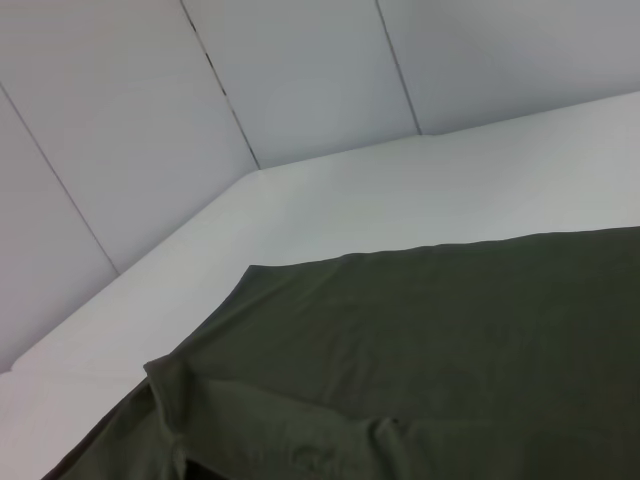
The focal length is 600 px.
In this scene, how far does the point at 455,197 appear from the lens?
72.8 centimetres

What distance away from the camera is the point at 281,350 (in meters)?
0.573

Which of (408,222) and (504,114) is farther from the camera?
(504,114)

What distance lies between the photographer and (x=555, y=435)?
362 millimetres

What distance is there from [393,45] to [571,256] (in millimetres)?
532

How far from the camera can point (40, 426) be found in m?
0.639

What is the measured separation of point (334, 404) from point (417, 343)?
0.085 meters

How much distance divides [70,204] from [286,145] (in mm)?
409

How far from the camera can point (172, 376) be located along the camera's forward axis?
2.012 ft

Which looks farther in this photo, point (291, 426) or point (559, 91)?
point (559, 91)

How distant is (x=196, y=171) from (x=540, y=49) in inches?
24.30

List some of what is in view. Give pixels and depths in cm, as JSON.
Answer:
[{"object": "shirt", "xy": [451, 329], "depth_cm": 49.6}]

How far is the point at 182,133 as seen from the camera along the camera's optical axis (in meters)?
1.092

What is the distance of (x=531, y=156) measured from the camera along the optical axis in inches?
29.38

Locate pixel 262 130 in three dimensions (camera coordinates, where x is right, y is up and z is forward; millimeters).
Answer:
(-122, 215, 1169)

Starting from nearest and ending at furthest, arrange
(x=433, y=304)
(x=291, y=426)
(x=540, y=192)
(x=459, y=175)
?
(x=291, y=426)
(x=433, y=304)
(x=540, y=192)
(x=459, y=175)

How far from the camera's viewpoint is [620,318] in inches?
16.93

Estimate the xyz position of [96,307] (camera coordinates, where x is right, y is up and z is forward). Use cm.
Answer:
(-33.6, -9.7, 89.5)
